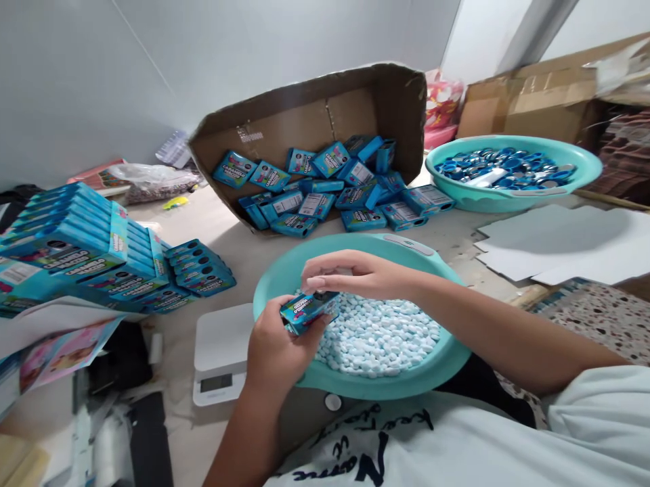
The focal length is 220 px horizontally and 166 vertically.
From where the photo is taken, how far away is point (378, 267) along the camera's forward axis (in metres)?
0.23

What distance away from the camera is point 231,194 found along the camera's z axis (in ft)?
1.85

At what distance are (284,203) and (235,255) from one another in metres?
0.23

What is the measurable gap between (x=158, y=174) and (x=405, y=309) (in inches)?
35.31

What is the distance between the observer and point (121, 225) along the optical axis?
0.36 meters

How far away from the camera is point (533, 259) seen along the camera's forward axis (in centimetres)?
47.2

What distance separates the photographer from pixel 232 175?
51.7 cm

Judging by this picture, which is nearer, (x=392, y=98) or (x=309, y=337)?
(x=309, y=337)

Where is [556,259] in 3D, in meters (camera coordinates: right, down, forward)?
(0.433, 0.041, 0.466)

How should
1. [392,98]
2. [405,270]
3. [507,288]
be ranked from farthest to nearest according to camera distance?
[392,98] → [507,288] → [405,270]

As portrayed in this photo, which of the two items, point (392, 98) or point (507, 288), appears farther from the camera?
point (392, 98)

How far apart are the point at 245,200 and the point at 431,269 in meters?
0.47

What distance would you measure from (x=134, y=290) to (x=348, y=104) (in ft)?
2.44

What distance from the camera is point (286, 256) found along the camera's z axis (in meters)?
0.38

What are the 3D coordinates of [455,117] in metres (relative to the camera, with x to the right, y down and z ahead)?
(0.712, -0.931, 1.301)

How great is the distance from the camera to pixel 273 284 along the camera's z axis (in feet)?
1.18

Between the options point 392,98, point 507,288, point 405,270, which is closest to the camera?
point 405,270

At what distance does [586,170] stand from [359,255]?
584 mm

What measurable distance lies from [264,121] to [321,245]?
0.43 m

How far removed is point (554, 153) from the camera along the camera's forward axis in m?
0.57

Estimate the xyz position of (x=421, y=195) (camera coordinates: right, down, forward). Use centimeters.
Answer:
(22.4, -15.0, 54.2)

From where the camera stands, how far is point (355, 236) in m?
0.41

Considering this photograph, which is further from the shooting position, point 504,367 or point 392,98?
point 392,98
